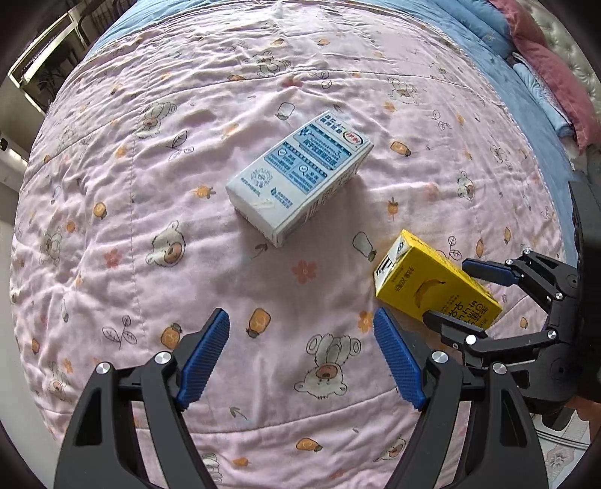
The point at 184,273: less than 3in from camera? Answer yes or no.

no

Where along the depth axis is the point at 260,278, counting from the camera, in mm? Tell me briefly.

From where the picture was taken, the point at 260,278 is about 173mm away.

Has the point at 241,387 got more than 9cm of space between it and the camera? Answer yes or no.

yes

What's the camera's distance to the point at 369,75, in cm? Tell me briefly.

Along the camera's viewing axis, the point at 369,75 is 24cm out.

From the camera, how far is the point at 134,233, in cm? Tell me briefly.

Along the camera's viewing axis, the point at 134,233 is 17cm out.

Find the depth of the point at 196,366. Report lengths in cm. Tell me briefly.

The point at 196,366 is at a depth of 8cm.

